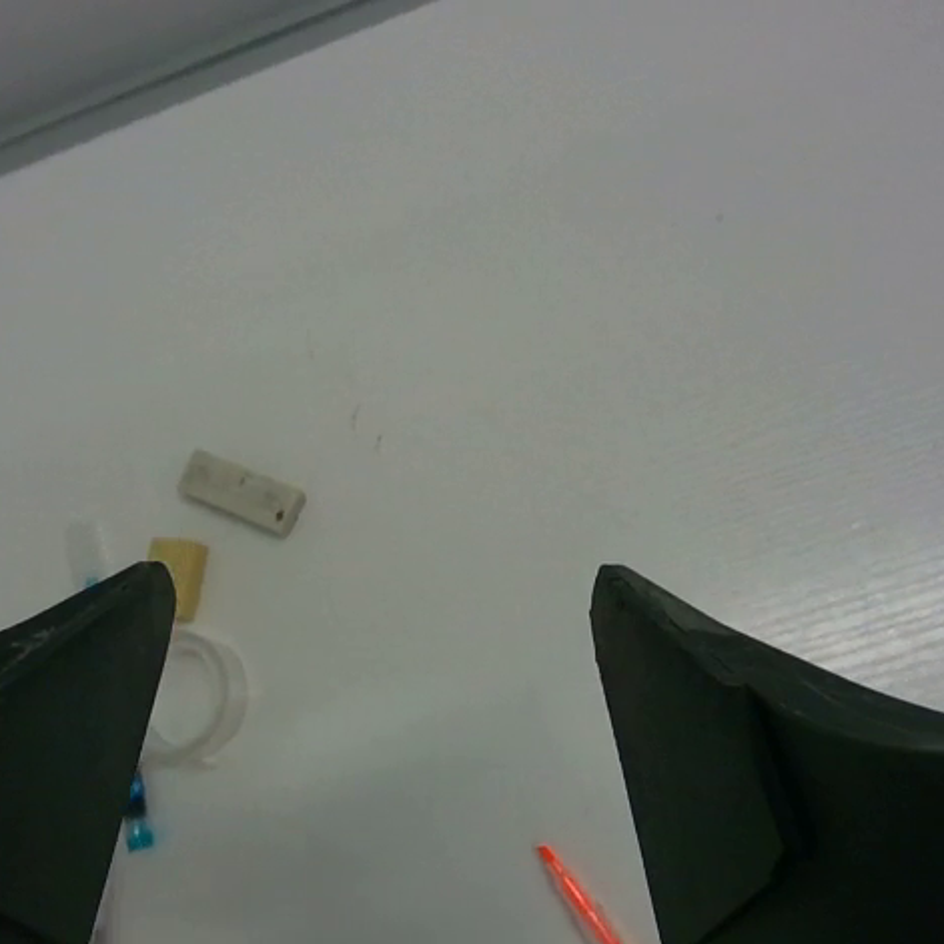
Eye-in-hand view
### With the gripper at the image centre, which of its sides is less likely to bump the white eraser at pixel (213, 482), left or right?
right

### What sign is the white eraser's horizontal offset from centre if leftward counts as positive, positive or negative?
positive

